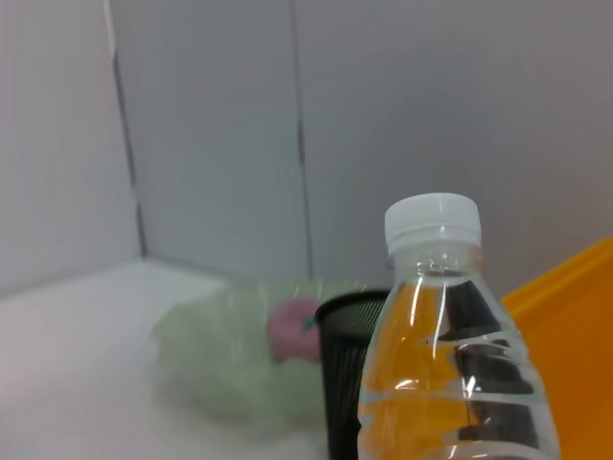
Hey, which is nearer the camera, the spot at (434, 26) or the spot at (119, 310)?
the spot at (434, 26)
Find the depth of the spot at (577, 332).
39.6 cm
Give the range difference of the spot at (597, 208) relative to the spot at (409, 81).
-8.6 cm
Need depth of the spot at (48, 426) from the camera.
49.3 cm
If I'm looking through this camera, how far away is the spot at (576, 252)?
48.2 cm
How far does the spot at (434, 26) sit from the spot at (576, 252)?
22.6 cm
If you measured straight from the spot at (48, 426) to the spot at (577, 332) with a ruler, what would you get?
41.8 cm
